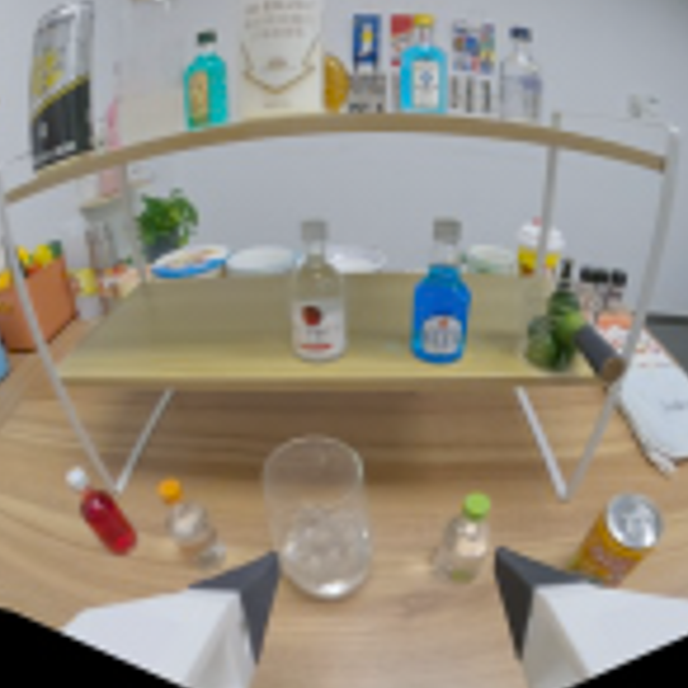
**Question:** Distance of the small red bottle near (106, 516) from the lens? Answer in inches.
**Answer:** 11.5 inches

**Question:** Distance of the blue bottle near (440, 313) from the lens? Answer in inches.
**Answer:** 10.5 inches

**Question:** Distance of the wooden tabletop near (440, 643) from the lens? Answer in inches.
**Answer:** 9.6 inches

**Question:** Distance of the two-tier wooden shelf near (355, 360) from the lens? Answer in inches.
**Answer:** 11.7 inches

**Question:** Distance of the red label near (318, 294) from the lens? Answer in inches.
**Answer:** 10.6 inches

**Question:** Distance of the surface at (341, 143) from the lens? Answer in inches.
**Answer:** 71.9 inches

**Question:** For this image, determine the depth of the can near (619, 534). Answer in inches.
**Answer:** 8.4 inches

**Question:** Which one is closer up, the orange-capped bottle near (186, 520) or the surface at (450, 676)?
**Answer:** The surface at (450, 676)

